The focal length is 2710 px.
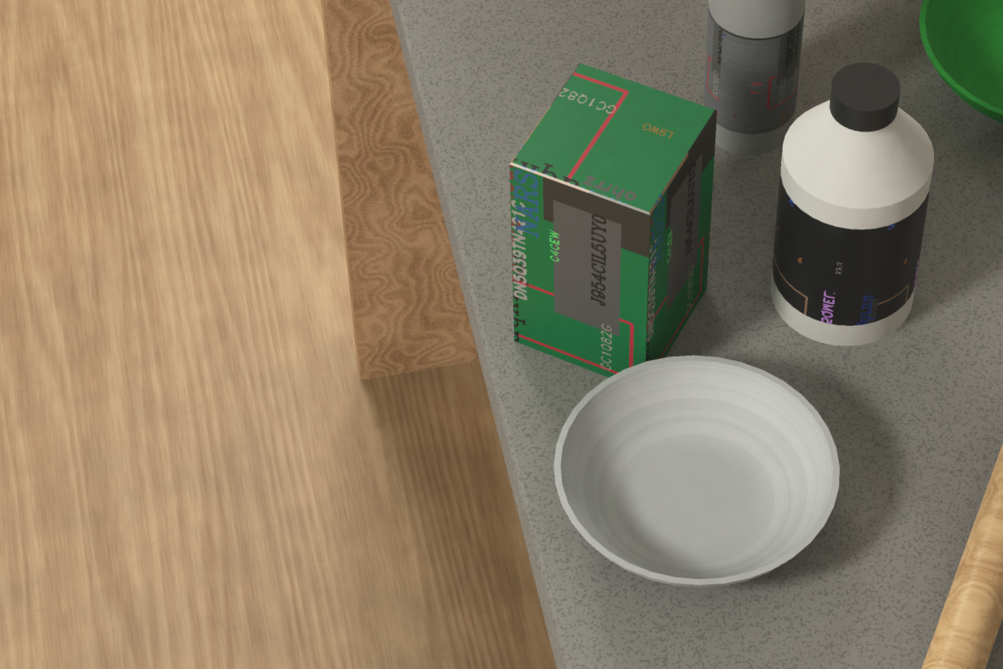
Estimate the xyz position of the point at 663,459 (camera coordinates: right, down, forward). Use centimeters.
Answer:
(7.3, 5.7, 122.8)

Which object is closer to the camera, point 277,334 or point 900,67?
point 900,67

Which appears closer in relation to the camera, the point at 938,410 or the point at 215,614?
the point at 938,410

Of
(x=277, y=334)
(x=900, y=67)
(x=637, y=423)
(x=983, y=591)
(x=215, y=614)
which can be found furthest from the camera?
(x=277, y=334)

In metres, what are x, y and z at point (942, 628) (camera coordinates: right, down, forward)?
(0.187, 0.125, 1.147)

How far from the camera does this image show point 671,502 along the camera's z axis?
1212mm

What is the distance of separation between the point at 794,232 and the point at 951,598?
0.186 metres

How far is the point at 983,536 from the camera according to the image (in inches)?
46.18

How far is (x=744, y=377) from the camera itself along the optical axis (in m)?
1.230

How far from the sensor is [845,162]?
1.195 metres

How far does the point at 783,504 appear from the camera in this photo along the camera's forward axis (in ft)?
3.961

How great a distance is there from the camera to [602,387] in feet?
4.014

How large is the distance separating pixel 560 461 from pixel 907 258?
0.189 m

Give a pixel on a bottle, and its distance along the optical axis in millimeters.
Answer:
(851, 211), 1200 millimeters

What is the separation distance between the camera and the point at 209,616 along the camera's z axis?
2041mm

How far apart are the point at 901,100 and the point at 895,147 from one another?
0.183 m

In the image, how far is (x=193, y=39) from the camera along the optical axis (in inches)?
95.85

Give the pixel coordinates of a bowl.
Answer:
[697,471]

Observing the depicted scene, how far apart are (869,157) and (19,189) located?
4.162ft
